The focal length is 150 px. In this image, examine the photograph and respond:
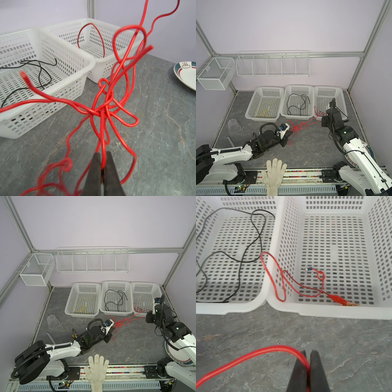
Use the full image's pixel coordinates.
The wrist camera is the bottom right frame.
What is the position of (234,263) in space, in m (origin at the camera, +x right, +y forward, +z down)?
(-0.152, 0.394, -0.078)

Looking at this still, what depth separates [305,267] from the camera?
365 mm

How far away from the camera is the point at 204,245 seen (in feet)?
1.363

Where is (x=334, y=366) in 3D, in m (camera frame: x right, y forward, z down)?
(0.079, 0.295, 0.129)

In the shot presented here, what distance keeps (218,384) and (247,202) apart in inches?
16.78

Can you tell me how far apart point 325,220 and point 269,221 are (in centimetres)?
16.7

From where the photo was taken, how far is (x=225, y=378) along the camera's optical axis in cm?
31.6

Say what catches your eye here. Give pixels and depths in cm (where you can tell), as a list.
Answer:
- clip [299, 285]: 35.2 cm
- red cable [239, 361]

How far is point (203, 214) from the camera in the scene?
1.339ft

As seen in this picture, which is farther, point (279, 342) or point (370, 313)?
point (279, 342)

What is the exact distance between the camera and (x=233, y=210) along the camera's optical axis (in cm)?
44.9

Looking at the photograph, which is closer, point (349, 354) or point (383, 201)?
point (349, 354)

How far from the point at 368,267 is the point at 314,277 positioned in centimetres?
13.6

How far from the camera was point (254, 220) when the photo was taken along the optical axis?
1.446 ft

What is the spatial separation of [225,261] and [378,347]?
406mm

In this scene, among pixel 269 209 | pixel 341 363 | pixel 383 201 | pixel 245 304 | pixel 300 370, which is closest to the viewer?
pixel 300 370

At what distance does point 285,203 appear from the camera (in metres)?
0.314

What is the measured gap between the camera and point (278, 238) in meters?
0.277
